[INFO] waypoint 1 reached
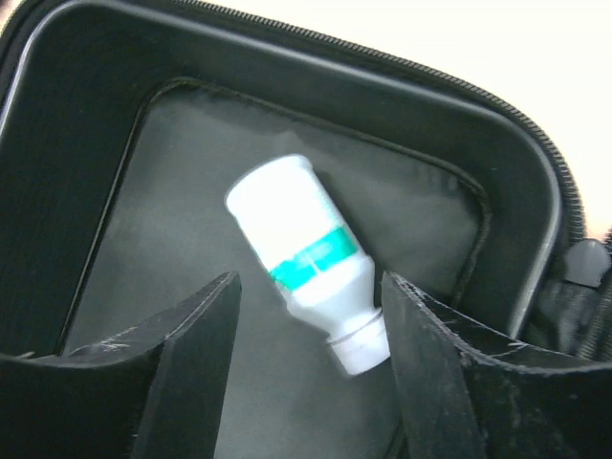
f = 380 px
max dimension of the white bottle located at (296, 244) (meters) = 0.10
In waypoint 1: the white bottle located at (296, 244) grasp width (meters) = 0.04
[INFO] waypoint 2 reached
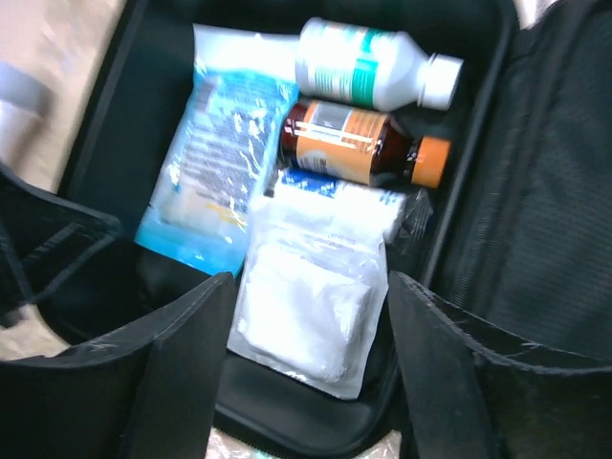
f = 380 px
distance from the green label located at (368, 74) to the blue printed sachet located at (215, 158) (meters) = 0.12
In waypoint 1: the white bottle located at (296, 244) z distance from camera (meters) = 0.16
